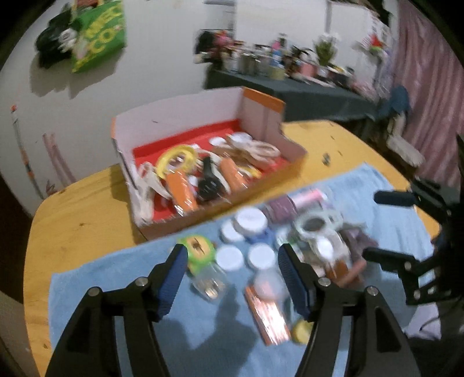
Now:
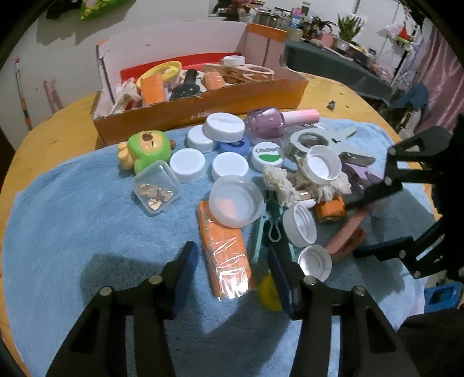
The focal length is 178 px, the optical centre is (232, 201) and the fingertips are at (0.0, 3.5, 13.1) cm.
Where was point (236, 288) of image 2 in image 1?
[279, 338]
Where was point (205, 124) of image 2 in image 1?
[235, 221]
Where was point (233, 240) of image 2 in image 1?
[274, 309]
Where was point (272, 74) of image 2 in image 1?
[277, 153]
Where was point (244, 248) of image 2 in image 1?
[281, 313]
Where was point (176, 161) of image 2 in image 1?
[221, 259]
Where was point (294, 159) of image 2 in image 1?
[306, 241]
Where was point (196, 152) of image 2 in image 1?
[234, 248]
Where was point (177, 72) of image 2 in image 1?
[193, 160]
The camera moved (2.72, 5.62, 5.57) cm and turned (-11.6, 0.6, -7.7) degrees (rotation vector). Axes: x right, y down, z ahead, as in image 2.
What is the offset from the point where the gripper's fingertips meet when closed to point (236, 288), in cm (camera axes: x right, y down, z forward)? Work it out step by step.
In image 1: (279, 338)
Lens distortion: too large to triangulate
Depth by eye: about 10.6 cm
Right of the camera: about 0.2 cm
Down from the camera: about 5.7 cm
From the fingertips = (right, down, depth) - fingertips = (0.2, 5.7, 10.6) - (0.0, 3.5, 13.1) = (0.2, 2.2, -2.5) cm
Between the fingers? maybe
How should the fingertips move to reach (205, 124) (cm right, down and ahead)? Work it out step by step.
In image 1: (235, 221)
Lens distortion: too large to triangulate
Depth by eye: about 15.6 cm
Right of the camera: about -2.6 cm
Down from the camera: about -7.3 cm
From the fingertips = (right, down, depth) - fingertips = (-2.6, -7.3, 15.6) - (0.0, 3.5, 13.1) = (-2.6, -10.8, 2.5) cm
Between the fingers? no
